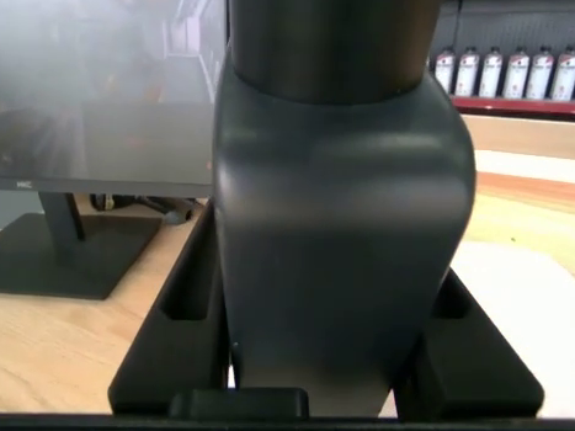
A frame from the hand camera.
Find the depth of the scanner near 336,214. Measure in centimetres. Round it. -> approx. 5 centimetres
Taking the point at 11,149 as the closer one, how much farther is the point at 484,63 (centimetres)? Round it. -> approx. 118 centimetres
Camera distance of the point at 463,49 (centimetres)? Round it. -> approx. 168 centimetres
